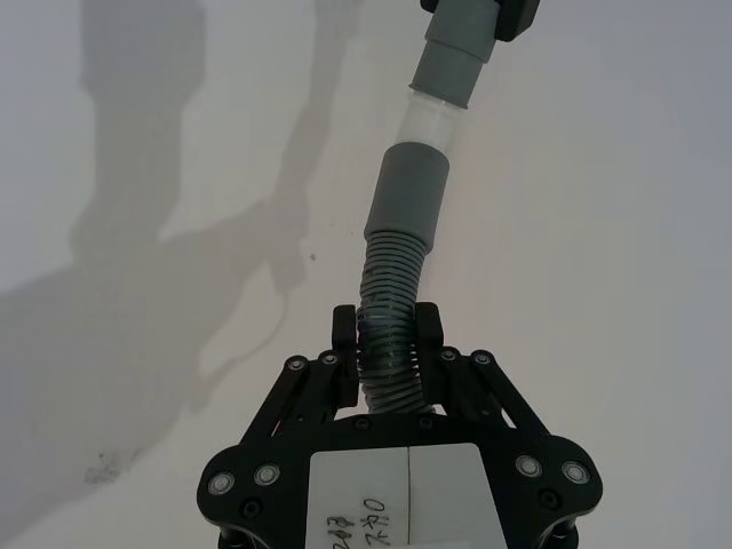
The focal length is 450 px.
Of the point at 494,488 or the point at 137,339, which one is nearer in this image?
the point at 494,488

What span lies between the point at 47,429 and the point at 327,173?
0.605 ft

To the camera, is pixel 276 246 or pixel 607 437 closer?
pixel 276 246

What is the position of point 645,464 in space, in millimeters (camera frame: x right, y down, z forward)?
(219, 151, 351)

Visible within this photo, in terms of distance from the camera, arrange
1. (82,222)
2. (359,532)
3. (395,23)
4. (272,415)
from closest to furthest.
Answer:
(359,532), (272,415), (82,222), (395,23)

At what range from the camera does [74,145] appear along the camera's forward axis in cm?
18.1

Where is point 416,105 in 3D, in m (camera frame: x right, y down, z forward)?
(0.019, -0.064, 0.171)

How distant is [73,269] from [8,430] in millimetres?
70

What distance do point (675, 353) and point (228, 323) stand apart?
33.1 centimetres

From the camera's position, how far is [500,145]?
0.304 m

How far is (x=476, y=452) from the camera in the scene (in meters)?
0.112

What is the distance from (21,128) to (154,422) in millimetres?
140

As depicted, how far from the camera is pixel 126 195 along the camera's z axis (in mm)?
195

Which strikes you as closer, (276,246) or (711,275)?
(276,246)

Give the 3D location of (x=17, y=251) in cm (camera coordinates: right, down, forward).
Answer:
(-13.8, -0.9, 17.5)

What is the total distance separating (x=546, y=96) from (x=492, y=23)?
0.536 ft

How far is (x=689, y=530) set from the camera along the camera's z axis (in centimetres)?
36.8

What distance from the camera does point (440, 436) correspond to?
0.389 ft

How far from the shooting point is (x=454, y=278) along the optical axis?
31.2cm

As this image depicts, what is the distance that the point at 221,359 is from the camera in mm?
238

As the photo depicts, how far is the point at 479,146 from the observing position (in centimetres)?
30.2

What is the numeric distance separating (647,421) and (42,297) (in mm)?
404

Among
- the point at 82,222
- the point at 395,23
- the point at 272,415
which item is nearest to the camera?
the point at 272,415
